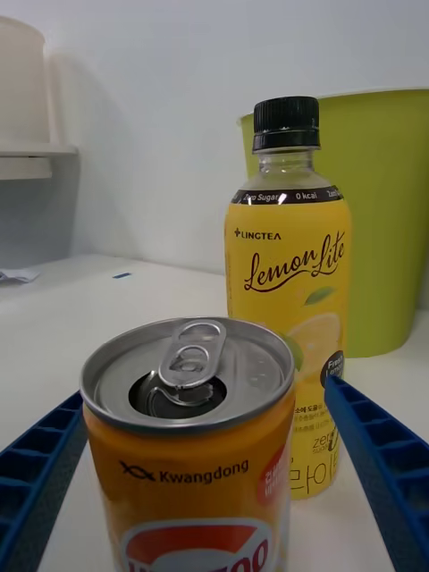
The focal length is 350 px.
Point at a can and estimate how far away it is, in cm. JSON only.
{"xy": [192, 447], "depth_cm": 6.4}
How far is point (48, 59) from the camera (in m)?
0.79
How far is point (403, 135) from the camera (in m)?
0.26
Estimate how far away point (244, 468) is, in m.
0.07
